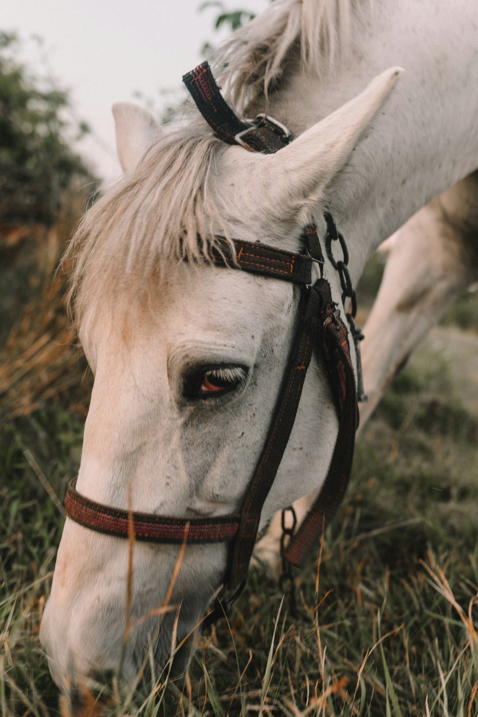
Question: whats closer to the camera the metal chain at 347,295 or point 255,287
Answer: Point 255,287

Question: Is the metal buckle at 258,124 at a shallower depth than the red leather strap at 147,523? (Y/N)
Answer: N

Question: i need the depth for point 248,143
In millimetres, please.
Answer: 675 millimetres

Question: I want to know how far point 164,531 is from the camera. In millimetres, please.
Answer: 595 millimetres

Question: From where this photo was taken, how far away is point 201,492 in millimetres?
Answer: 618 millimetres

